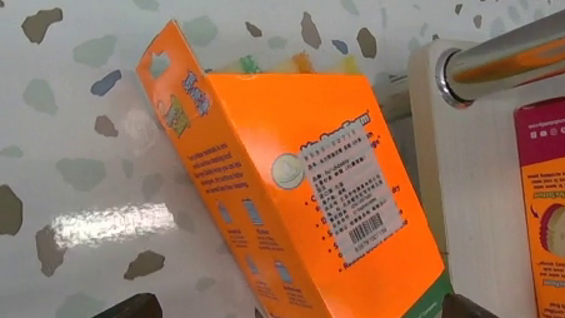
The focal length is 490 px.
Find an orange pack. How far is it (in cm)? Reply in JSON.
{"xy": [290, 158], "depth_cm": 18.6}
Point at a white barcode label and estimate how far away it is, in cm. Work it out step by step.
Pixel: (344, 170)
Edges: (332, 133), (377, 244)
Size in pixels = √((377 - 332)² + (244 - 133)²) = 120 px
Actual size ≈ 5.0 cm
Depth = focal length × actual size / size in pixels = 490 × 5.0 / 120 = 20.4 cm
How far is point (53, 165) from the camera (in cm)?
20.9
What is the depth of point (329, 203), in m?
0.195
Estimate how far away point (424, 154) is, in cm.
24.7
